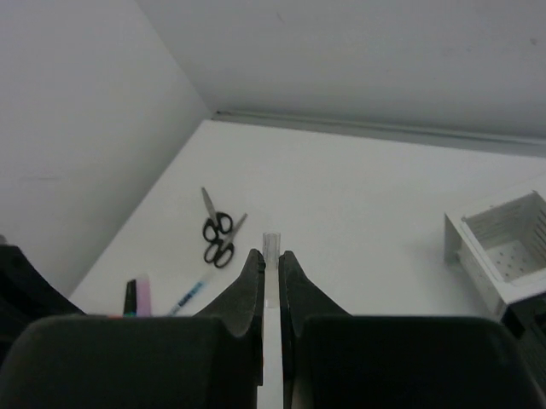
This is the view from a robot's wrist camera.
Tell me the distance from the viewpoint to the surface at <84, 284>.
That's 0.71 meters.
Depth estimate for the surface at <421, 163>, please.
0.56 meters from the camera.
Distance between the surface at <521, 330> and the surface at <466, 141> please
Looks like 0.35 meters.
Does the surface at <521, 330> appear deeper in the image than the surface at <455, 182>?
No
